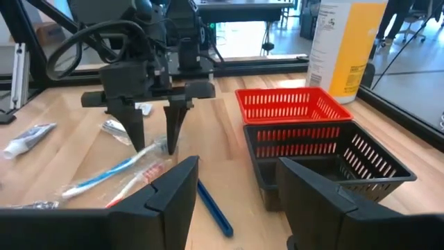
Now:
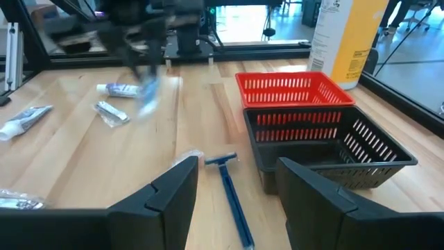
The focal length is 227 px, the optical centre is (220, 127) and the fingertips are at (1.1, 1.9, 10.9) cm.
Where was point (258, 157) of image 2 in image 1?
[258, 174]
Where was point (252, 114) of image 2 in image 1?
[252, 130]
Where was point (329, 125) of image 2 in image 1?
[329, 140]
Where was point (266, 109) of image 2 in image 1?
[266, 125]
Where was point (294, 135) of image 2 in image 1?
[294, 150]
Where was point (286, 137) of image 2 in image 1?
[286, 153]
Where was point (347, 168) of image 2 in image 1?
[348, 184]
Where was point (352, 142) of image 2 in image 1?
[351, 157]
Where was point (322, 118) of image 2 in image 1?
[322, 133]
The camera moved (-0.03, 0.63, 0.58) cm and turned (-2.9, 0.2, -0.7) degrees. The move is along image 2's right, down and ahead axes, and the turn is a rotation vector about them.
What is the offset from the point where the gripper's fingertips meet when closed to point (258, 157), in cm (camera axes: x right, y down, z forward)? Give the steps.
Match in image 1: (258, 174)
Lens distortion: small
With the camera's turn undone = (258, 174) rotated by (2.9, -0.2, 0.7) degrees = (256, 163)
Parallax in y = 163 - 157 = 6 px, too small to triangulate
Depth by eye: about 22.1 cm
Right of the camera = (x - centre x) * depth / focal length = (258 - 220) * 22.1 / 227 = 3.7 cm
Down from the camera = (y - centre y) * depth / focal length = (157 - 127) * 22.1 / 227 = 2.9 cm
Offset = (right, down, depth) - fingertips = (3.7, 2.9, 22.1) - (1.1, 1.9, 10.9) = (2.6, 1.0, 11.2) cm
Between the fingers? no
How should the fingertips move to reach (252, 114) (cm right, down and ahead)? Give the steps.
Match in image 1: (252, 130)
Lens distortion: small
With the camera's turn undone = (252, 130) rotated by (2.9, -0.2, 0.7) degrees = (251, 119)
Parallax in y = 119 - 114 = 5 px, too small to triangulate
Depth by eye: about 29.0 cm
Right of the camera = (x - centre x) * depth / focal length = (252 - 220) * 29.0 / 227 = 4.1 cm
Down from the camera = (y - centre y) * depth / focal length = (114 - 127) * 29.0 / 227 = -1.7 cm
Offset = (right, down, depth) - fingertips = (4.1, -1.7, 29.0) - (1.1, 1.9, 10.9) = (3.0, -3.6, 18.1) cm
Between the fingers? no
